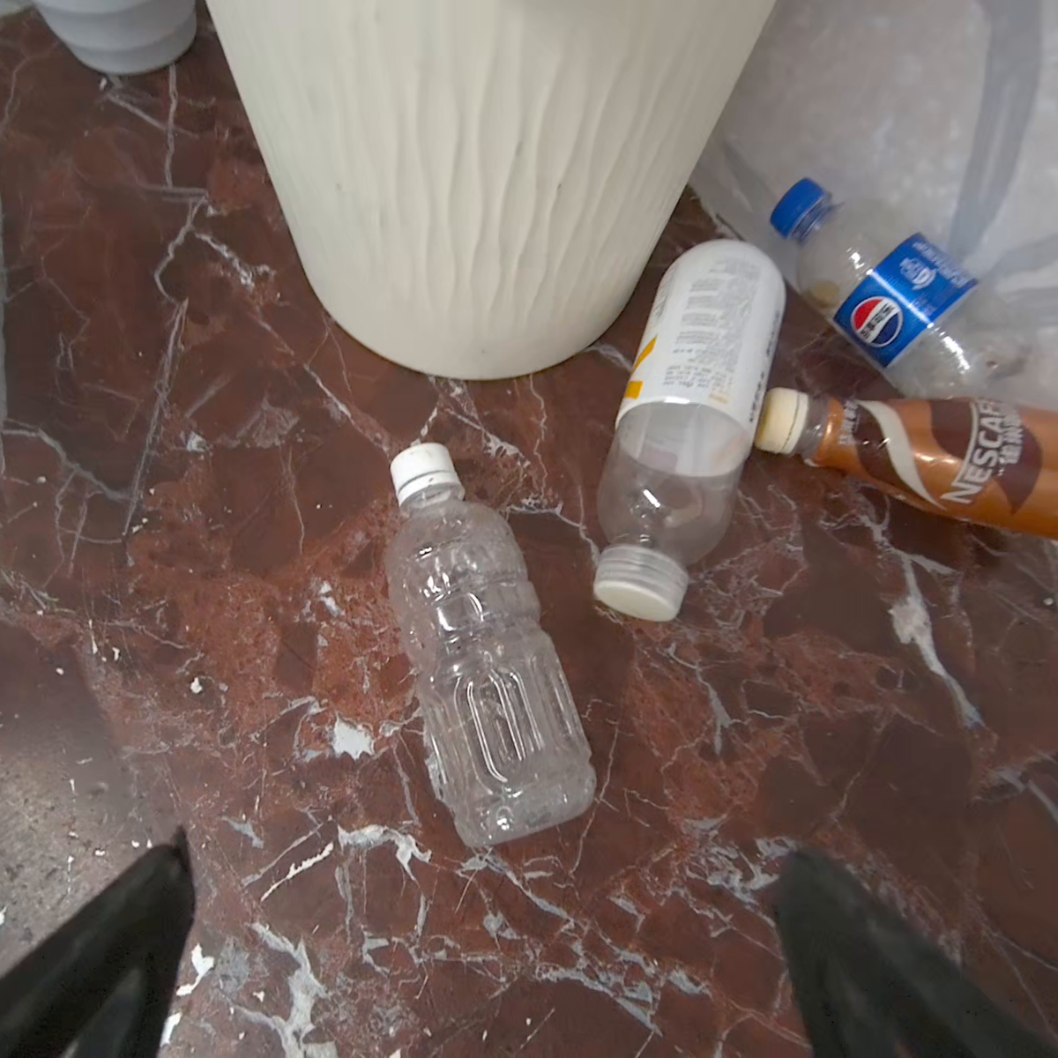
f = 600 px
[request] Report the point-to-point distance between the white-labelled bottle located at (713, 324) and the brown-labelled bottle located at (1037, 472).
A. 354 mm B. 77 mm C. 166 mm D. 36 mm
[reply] C. 166 mm
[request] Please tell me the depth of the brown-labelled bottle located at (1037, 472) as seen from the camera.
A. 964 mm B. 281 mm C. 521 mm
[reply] B. 281 mm
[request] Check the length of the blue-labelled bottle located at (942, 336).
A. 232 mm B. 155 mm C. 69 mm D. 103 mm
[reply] B. 155 mm
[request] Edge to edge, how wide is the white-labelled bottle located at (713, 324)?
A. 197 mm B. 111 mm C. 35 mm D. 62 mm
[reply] D. 62 mm
